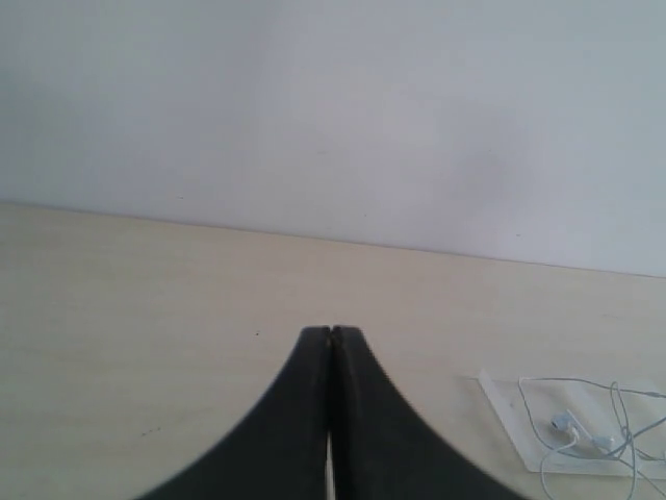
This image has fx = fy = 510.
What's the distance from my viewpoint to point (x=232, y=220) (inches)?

28 inches

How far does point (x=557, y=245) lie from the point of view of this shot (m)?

0.80 meters

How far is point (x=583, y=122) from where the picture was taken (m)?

0.71 meters

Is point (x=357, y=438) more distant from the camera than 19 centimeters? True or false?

false

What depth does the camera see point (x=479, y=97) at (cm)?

67 centimeters

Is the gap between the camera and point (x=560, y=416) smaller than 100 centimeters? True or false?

true

